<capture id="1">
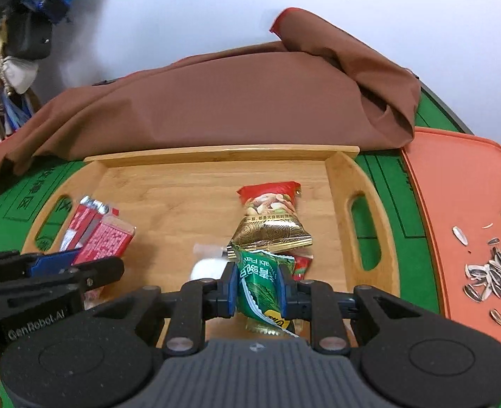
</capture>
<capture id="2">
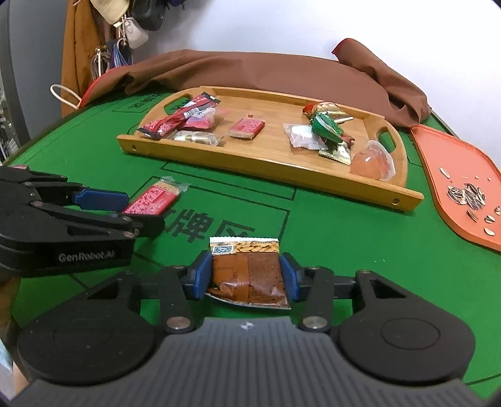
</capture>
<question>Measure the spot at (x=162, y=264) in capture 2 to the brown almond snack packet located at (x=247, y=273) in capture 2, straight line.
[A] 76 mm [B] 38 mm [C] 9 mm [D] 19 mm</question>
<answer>A</answer>
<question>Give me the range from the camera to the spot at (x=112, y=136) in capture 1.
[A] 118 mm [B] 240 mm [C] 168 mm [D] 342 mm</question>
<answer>D</answer>
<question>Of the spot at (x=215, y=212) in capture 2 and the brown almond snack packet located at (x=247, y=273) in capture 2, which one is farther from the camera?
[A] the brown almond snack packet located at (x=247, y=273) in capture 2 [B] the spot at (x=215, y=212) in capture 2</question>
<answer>B</answer>
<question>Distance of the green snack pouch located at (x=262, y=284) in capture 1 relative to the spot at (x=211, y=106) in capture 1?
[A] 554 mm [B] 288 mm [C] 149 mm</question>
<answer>B</answer>
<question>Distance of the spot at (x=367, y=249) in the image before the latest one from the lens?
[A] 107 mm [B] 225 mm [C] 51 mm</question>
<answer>B</answer>
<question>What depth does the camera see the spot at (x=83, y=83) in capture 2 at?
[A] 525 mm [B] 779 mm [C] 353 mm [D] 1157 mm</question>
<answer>B</answer>
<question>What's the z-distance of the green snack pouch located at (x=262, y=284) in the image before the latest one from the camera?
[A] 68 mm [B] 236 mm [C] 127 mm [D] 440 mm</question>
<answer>C</answer>
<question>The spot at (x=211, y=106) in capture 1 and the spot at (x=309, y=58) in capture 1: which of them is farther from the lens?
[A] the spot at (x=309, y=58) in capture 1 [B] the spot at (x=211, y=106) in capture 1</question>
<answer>A</answer>
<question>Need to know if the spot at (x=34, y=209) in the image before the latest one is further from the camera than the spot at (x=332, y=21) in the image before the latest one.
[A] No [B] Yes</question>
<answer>A</answer>
